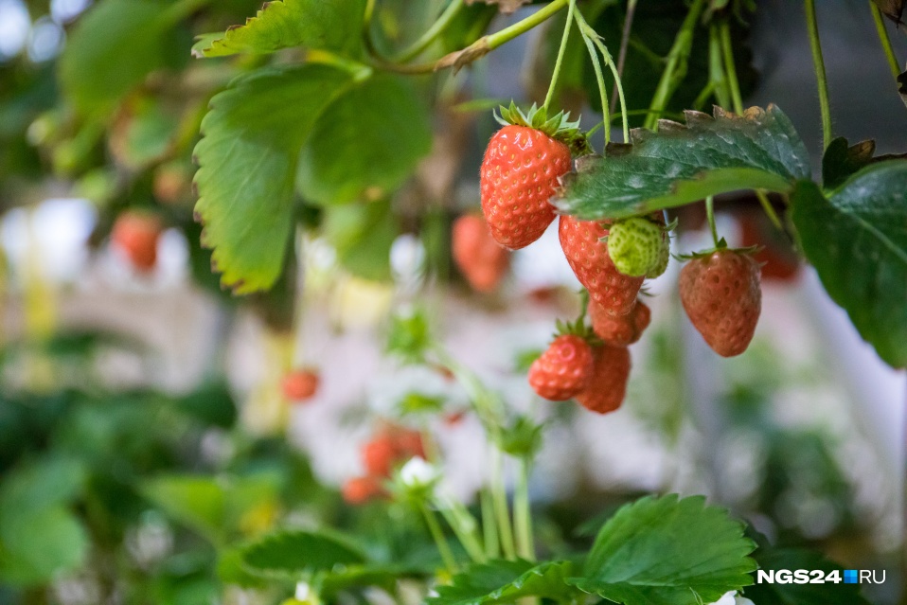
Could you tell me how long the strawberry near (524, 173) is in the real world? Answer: 4.3 cm
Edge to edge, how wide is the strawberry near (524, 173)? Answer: 2.4 cm
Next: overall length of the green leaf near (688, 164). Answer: 7.3 cm
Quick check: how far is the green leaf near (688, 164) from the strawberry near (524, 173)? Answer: 5.0 cm
